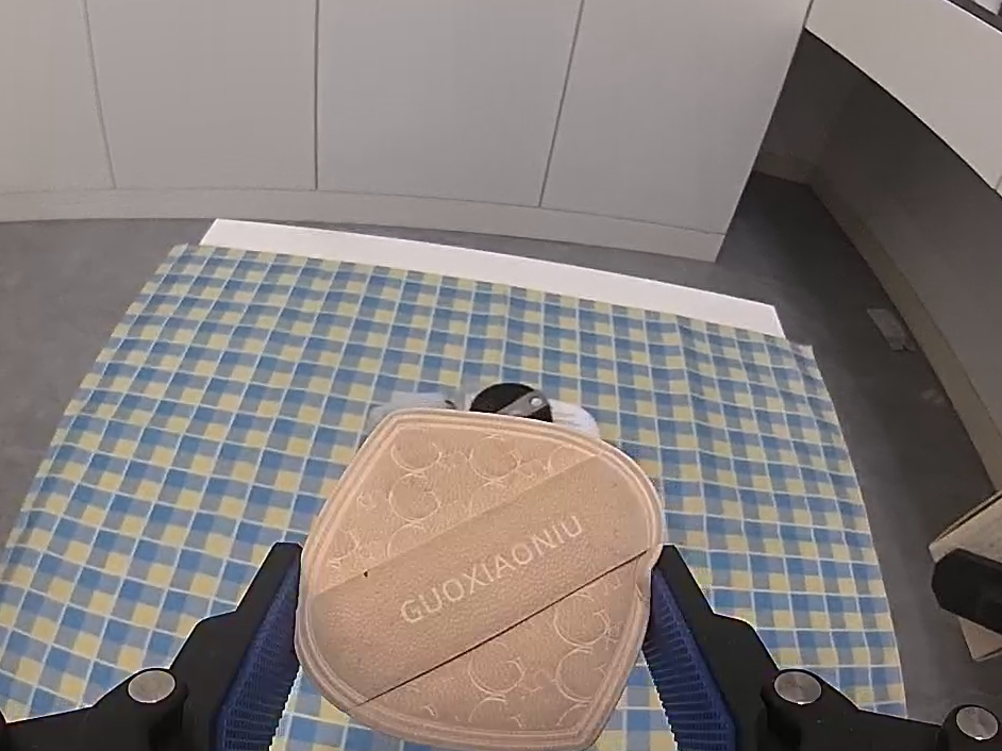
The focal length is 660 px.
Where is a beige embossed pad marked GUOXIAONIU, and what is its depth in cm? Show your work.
Pixel: (477, 558)
Endpoints: (306, 546), (646, 615)
Span in pixels = sqrt((646 - 306)**2 + (615 - 546)**2) = 347 px
Physical span ~ 5.9 cm
Distance from the camera = focal length * physical span / span in pixels = 660 * 5.9 / 347 = 11.2 cm
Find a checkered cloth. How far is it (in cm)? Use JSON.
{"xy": [217, 415], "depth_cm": 41.8}
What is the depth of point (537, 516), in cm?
10.9
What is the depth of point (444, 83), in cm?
112.4
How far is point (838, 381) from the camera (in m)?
1.228
